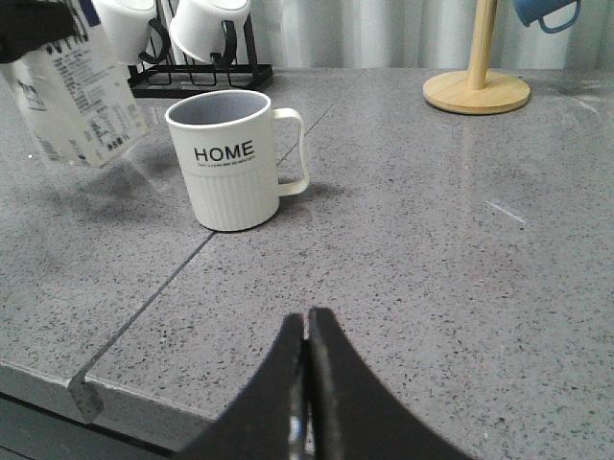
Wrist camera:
The distance between the lens and the spot at (x=492, y=80) is 61.1 centimetres.
Seen from the camera, of the spot at (x=560, y=296) and the spot at (x=297, y=116) the further one is the spot at (x=297, y=116).
Of the spot at (x=197, y=299) and the spot at (x=127, y=257), nearest the camera position is the spot at (x=197, y=299).
Of the spot at (x=340, y=242) and the spot at (x=251, y=304), the camera is closer to the spot at (x=251, y=304).
The estimated distance from the spot at (x=197, y=299) to the spot at (x=127, y=257) is 8.7 centimetres.
Going straight from the spot at (x=560, y=296) to the spot at (x=251, y=304) covers 19.8 centimetres.
